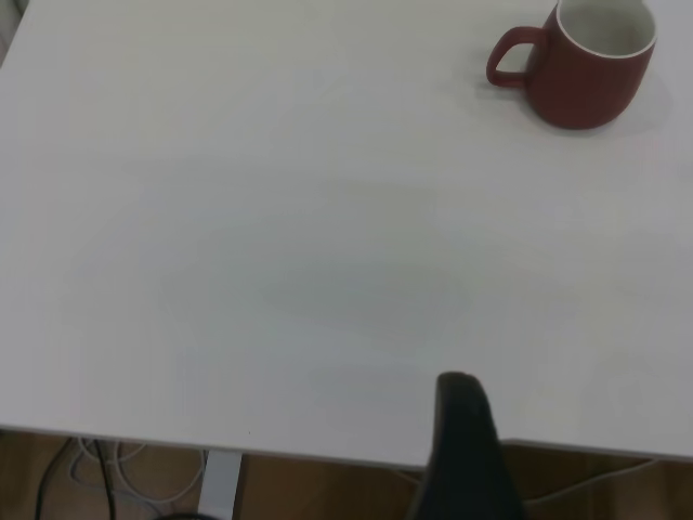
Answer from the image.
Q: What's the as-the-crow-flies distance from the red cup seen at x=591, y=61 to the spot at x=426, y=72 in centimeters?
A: 14.5 cm
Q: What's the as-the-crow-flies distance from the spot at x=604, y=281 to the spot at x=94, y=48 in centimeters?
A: 46.4 cm
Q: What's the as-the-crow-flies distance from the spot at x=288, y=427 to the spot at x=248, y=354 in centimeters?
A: 5.9 cm
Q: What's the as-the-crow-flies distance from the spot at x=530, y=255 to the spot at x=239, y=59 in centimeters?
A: 29.8 cm
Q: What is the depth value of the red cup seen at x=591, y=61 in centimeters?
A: 48.6 cm
